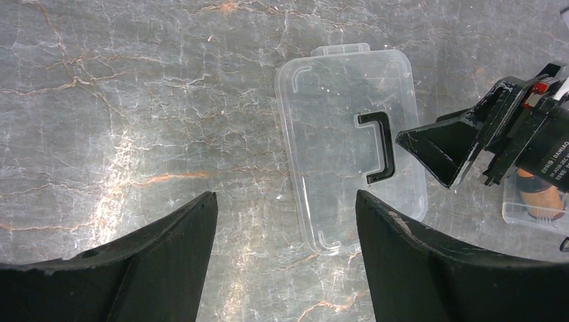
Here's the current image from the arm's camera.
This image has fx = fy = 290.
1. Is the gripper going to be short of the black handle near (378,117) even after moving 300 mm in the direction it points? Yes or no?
No.
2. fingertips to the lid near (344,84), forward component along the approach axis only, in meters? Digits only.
0.203
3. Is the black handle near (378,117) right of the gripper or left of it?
right
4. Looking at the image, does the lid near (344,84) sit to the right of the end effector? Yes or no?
Yes.
